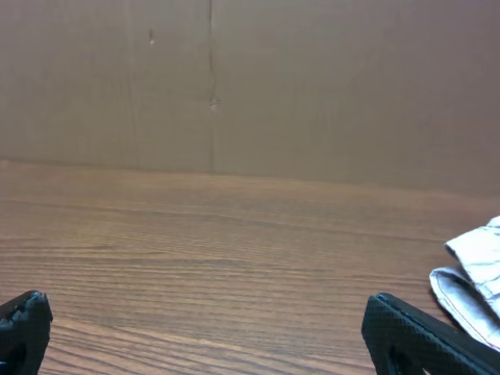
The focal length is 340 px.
Query: sideways offset the off-white garment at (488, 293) vs gripper
A: 25 cm right
B: 25 cm left
Result: A: 25 cm right
Query: How much does the wrist need to advance for the fingertips to be even with the off-white garment?
A: 6 cm
B: 16 cm
C: 3 cm
D: 10 cm
Result: B: 16 cm
